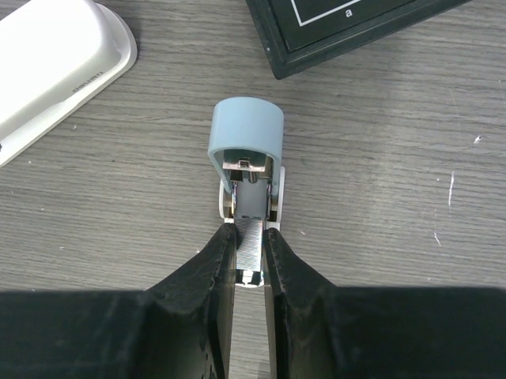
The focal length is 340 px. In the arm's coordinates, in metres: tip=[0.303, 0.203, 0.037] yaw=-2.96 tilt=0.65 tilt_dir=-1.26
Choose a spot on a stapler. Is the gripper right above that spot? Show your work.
Stapler: at (16, 80)
Going straight down, the gripper lands at: (250, 230)
Offset right in the image ≈ -0.083 m
Offset up in the image ≈ 0.063 m
Image right, in the arm's axes = (cos(yaw), sin(yaw)) = (cos(-2.96), sin(-2.96)) = (-0.984, -0.181)
Image up, in the arm's axes = (-sin(yaw), cos(yaw)) = (0.181, -0.984)
Move = offset right · image right + offset up · image up = -0.083 · (-0.984, -0.181) + 0.063 · (0.181, -0.984) = (0.093, -0.047) m
Target = tip + move = (0.303, 0.203) + (0.093, -0.047) = (0.396, 0.156) m
Distance to move = √(0.093² + (-0.047)²) = 0.104 m
Lined up (within 0.02 m)? 0.104 ≥ 0.02, so no
